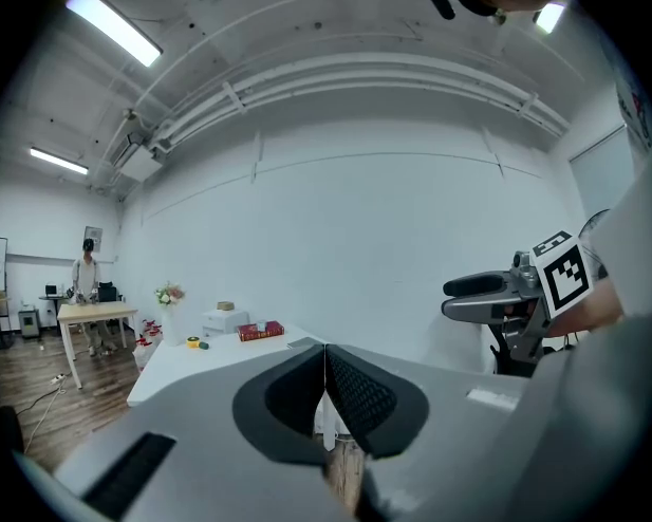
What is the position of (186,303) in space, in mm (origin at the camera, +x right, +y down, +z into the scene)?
(-1665, 505, 1524)

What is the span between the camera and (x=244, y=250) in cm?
139.4

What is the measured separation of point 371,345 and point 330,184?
1.353 meters

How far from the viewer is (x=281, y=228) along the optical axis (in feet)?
4.384

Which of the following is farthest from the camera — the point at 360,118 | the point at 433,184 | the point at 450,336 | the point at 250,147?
the point at 250,147

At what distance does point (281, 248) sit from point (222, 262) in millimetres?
678

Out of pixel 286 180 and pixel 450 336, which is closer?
pixel 450 336

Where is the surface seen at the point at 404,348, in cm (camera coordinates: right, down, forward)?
(61.1, 68.3, 108.4)

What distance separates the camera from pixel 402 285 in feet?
3.698

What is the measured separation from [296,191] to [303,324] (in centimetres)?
113.9

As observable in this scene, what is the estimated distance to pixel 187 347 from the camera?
66.2 centimetres

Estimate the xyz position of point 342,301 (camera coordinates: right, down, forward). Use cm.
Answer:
(12.9, 31.2, 119.6)

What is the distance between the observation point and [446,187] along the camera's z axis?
1100 mm

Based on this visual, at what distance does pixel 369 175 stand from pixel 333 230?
56.5 cm

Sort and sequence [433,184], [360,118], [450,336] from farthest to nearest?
1. [360,118]
2. [433,184]
3. [450,336]

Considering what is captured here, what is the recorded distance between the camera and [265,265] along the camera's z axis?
1.340 m

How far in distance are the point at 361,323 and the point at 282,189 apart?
4.373ft

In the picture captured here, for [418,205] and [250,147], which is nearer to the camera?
[418,205]

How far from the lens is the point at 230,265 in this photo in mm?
1415

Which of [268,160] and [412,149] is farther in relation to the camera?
[268,160]

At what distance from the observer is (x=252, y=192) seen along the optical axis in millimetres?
1431

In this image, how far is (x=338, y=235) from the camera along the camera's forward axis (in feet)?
4.074

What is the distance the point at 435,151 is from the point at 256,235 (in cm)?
182.4
